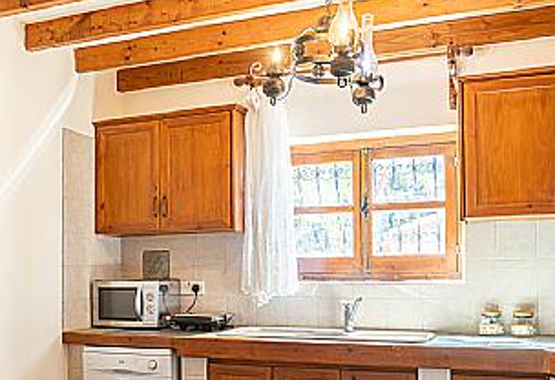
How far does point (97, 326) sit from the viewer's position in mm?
4678

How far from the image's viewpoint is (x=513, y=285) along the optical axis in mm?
4141

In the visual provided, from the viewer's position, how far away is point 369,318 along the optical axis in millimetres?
4435

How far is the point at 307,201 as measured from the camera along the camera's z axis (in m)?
4.77

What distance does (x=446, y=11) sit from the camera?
12.3 ft

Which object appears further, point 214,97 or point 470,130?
point 214,97

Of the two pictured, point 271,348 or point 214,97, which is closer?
point 271,348

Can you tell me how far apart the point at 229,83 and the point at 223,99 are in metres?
0.12

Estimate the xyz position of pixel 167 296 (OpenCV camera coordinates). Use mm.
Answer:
(-714, 690, 4719)

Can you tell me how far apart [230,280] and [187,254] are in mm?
362

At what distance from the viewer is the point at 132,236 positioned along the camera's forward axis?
4.96 meters

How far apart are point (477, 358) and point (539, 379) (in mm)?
288

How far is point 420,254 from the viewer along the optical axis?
14.6 feet

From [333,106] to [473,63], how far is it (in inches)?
33.4

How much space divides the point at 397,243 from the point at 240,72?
1437 millimetres

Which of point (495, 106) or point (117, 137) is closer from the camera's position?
point (495, 106)

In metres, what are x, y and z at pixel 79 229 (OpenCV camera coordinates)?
(-1.26, 0.25, 4.66)

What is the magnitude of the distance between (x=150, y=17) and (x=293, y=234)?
4.86 feet

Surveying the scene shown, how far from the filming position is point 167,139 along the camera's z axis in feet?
15.3

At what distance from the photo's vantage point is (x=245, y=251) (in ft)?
14.7

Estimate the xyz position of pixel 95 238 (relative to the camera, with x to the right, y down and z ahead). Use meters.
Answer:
(-1.20, 0.32, 4.85)
